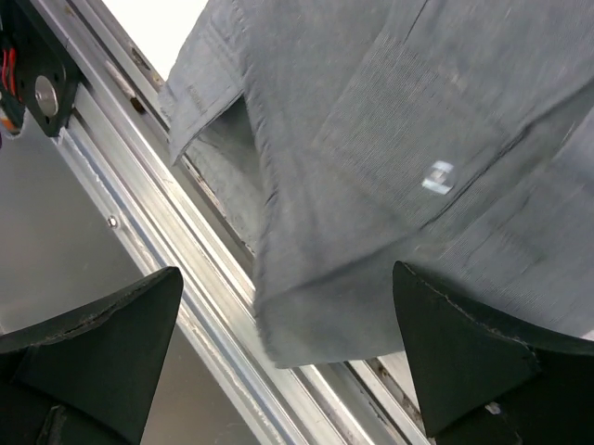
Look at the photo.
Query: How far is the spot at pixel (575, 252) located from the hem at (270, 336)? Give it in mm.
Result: 137 millimetres
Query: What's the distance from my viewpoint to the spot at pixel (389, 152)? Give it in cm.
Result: 14 centimetres
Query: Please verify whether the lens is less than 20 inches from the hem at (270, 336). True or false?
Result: true
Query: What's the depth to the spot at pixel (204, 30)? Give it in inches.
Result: 6 inches
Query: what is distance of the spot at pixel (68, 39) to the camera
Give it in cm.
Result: 25 centimetres
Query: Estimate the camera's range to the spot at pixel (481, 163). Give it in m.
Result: 0.12 metres
